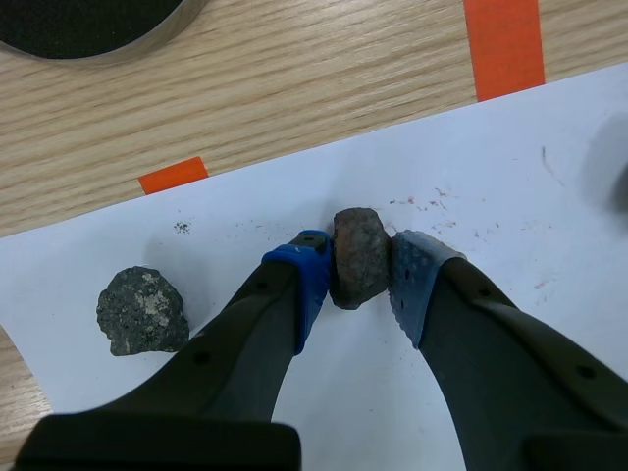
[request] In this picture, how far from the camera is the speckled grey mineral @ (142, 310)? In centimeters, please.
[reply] 11.0 centimeters.
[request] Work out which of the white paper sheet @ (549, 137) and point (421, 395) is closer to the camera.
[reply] The white paper sheet @ (549, 137).
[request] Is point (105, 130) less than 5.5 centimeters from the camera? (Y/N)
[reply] N.
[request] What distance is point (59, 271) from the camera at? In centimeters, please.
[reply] 12.2 centimeters.
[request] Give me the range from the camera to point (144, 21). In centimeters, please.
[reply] 9.8 centimeters.
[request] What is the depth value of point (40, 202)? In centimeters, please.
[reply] 11.6 centimeters.
